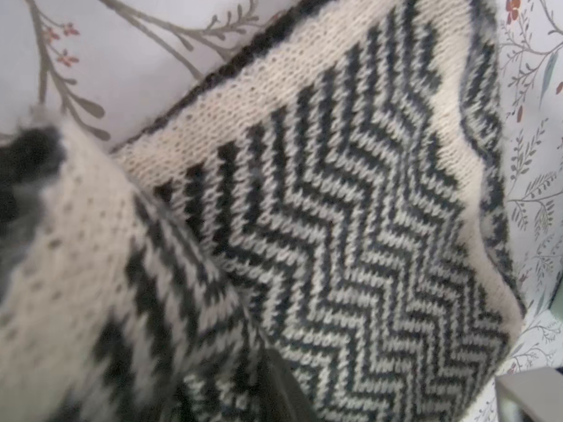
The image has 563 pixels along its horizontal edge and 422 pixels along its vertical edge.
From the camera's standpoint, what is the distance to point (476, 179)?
0.181 m

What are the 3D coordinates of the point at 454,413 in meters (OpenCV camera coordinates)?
(0.094, 0.106, 0.206)

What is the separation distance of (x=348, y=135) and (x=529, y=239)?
20.7 centimetres

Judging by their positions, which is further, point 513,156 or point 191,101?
point 513,156

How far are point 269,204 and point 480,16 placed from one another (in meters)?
0.125

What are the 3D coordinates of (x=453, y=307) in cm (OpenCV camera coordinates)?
(9.0, 4.8, 19.5)

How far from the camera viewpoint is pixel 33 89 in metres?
0.069

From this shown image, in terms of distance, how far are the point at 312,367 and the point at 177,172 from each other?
8.7 cm

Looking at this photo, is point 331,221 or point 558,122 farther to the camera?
point 558,122

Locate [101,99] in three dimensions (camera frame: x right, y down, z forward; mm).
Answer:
(-50, -29, 79)

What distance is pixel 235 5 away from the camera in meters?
0.093

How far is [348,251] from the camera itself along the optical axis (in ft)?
0.430

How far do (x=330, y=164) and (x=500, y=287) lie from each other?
168mm

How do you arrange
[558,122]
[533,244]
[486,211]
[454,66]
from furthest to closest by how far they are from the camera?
[533,244] > [558,122] > [486,211] > [454,66]

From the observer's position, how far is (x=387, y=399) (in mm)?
166

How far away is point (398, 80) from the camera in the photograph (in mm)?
126

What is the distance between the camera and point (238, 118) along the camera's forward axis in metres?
0.095

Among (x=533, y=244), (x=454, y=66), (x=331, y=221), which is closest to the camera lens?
(x=331, y=221)

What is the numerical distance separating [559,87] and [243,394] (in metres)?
0.246

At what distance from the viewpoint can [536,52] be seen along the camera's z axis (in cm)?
19.2

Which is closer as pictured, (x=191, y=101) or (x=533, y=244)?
(x=191, y=101)

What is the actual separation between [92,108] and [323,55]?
0.074 meters

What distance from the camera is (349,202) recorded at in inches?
4.87
